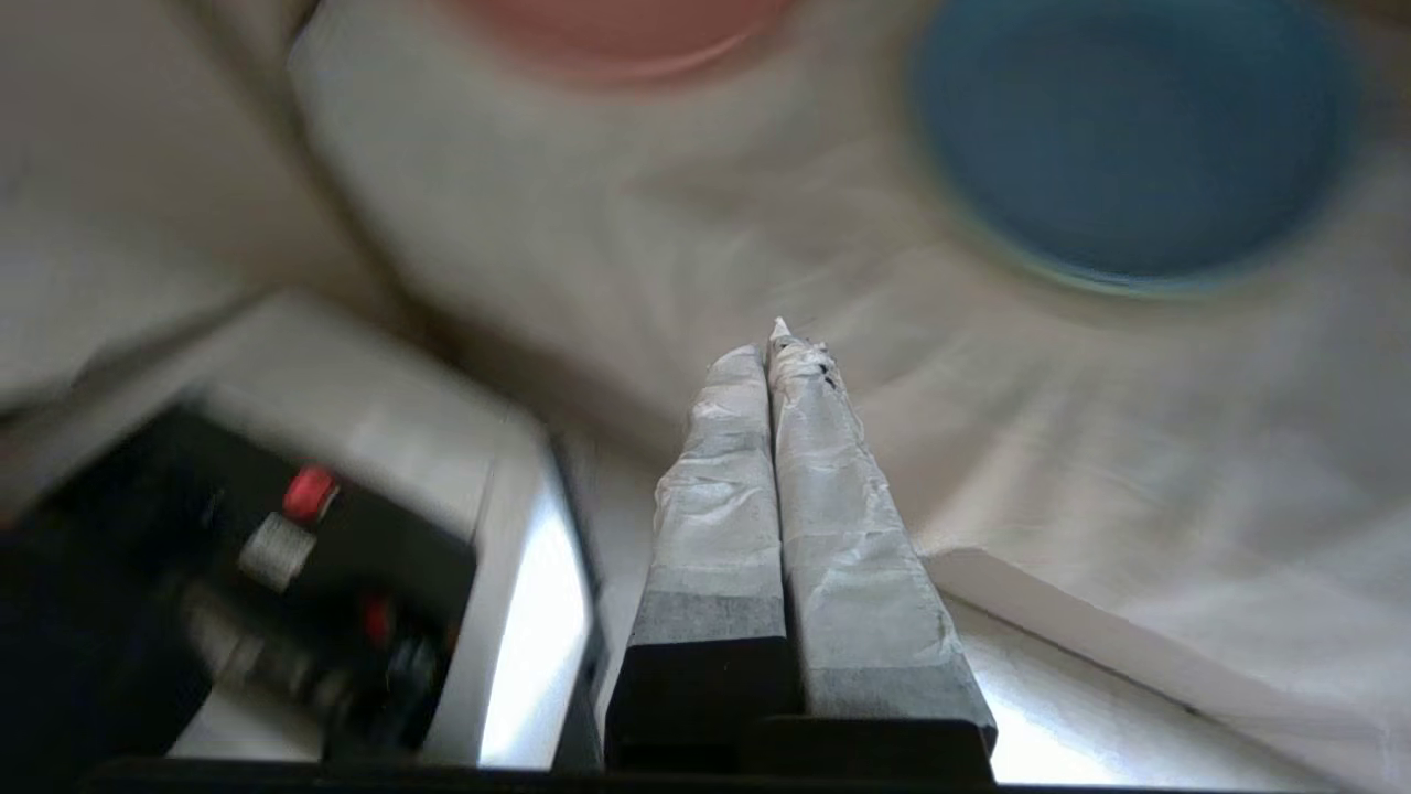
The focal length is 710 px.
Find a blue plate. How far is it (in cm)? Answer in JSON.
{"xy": [1133, 119], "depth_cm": 33.3}
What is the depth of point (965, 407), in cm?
34.4
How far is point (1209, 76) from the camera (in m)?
0.34
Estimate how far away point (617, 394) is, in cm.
52.0
